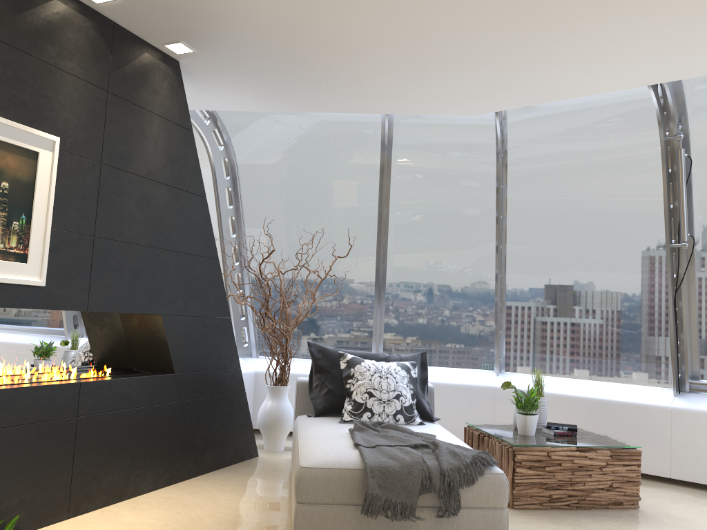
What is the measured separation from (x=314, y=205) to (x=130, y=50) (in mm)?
2815

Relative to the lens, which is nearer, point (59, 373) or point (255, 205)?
point (59, 373)

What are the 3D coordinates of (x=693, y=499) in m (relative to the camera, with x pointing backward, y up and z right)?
(-4.56, -1.75, 2.53)

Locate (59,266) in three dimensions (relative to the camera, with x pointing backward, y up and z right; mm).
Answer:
(-3341, -6, -1607)

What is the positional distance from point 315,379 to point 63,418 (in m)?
1.97

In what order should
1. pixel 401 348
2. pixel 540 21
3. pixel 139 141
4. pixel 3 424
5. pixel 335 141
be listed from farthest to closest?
pixel 401 348
pixel 335 141
pixel 139 141
pixel 540 21
pixel 3 424

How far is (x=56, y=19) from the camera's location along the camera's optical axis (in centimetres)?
330

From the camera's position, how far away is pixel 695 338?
5.28m

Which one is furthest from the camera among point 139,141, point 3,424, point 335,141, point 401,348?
point 401,348

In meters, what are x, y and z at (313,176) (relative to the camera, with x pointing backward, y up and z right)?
(-6.27, 0.91, -0.41)

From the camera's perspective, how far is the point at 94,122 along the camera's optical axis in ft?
11.6

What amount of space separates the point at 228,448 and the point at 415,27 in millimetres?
3358

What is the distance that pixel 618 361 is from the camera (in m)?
5.75

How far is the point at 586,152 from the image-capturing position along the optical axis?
556cm

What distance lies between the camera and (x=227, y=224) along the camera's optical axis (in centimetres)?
626

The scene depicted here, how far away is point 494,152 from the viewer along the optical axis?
6.00 metres

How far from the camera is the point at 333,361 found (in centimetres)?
486

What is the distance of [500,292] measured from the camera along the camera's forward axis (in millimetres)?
6114

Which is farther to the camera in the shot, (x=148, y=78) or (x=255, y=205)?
(x=255, y=205)

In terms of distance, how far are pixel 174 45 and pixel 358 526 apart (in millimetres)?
3125

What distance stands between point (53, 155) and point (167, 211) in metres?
0.94

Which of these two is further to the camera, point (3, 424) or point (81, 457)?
point (81, 457)

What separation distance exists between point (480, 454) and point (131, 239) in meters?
2.46
